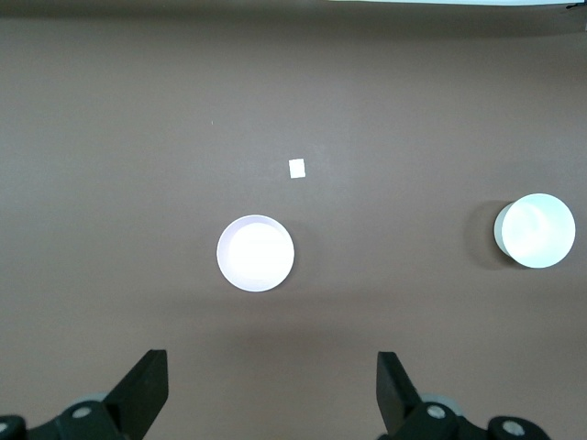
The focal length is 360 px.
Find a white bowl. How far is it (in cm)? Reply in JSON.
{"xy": [537, 230], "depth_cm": 58.2}
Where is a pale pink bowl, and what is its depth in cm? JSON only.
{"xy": [255, 253], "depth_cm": 59.2}
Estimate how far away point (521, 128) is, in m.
0.59
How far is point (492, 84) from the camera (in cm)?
58.7
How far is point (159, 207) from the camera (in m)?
0.59
